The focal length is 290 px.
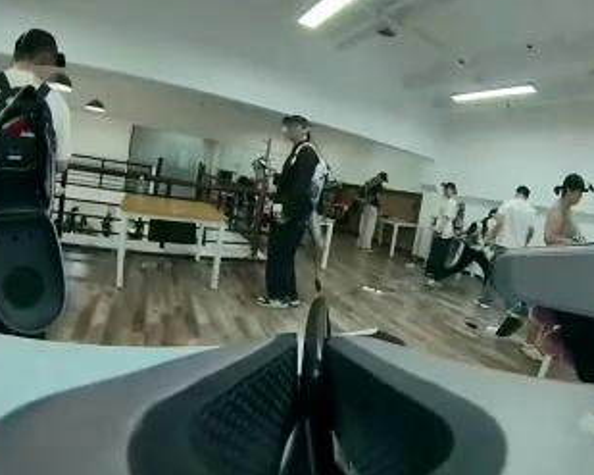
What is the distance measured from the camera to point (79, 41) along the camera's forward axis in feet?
7.996

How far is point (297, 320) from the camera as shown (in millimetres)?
2571

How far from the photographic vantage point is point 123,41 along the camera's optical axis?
2.666 m

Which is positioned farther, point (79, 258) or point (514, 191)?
point (514, 191)

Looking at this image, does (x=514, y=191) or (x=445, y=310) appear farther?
(x=514, y=191)

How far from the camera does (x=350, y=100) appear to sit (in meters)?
4.204

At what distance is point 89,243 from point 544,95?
6.644m

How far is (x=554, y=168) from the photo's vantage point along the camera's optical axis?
3.502 meters

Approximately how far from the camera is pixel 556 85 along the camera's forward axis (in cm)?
299.3

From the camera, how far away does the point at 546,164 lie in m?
3.595

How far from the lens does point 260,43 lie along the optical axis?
3.364 metres

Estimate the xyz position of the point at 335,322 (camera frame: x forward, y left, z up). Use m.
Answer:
(2.647, -0.348, -0.786)

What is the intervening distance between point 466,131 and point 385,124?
1719 millimetres

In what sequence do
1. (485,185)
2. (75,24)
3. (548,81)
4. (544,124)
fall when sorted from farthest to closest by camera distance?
(485,185)
(544,124)
(548,81)
(75,24)

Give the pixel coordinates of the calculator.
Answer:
(318,374)

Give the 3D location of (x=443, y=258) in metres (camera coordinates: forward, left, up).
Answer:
(4.227, -2.260, -0.372)

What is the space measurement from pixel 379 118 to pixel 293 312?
3.551 meters

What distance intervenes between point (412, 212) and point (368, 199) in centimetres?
97.7
